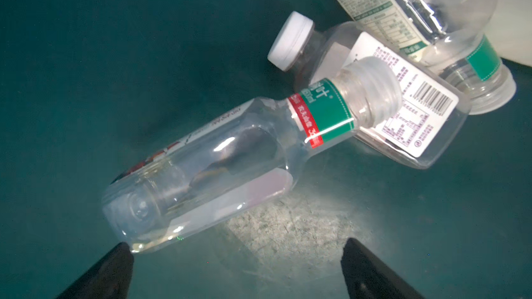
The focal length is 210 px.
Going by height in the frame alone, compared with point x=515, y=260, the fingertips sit higher.
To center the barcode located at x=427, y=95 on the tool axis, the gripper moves 15.0 centimeters to the right and 3.6 centimeters up.
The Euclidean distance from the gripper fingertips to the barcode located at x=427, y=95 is 17.9 centimeters.
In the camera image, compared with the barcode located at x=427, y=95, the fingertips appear lower.
